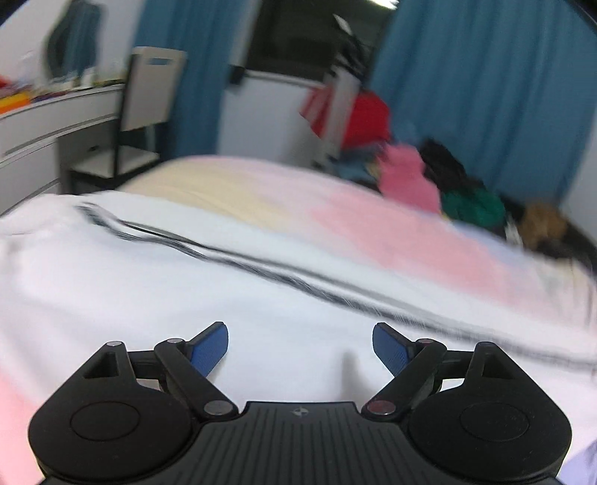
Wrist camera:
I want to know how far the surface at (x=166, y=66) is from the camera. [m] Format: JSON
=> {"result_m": 0.87}
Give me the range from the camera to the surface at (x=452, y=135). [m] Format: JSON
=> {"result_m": 1.45}
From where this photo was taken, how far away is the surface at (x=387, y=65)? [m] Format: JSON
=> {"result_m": 1.22}
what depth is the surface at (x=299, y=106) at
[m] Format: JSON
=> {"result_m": 1.51}
